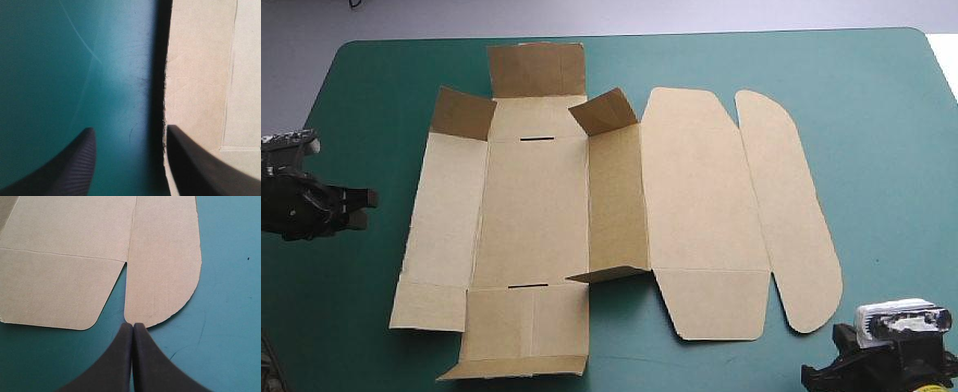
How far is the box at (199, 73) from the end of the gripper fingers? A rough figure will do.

17 cm

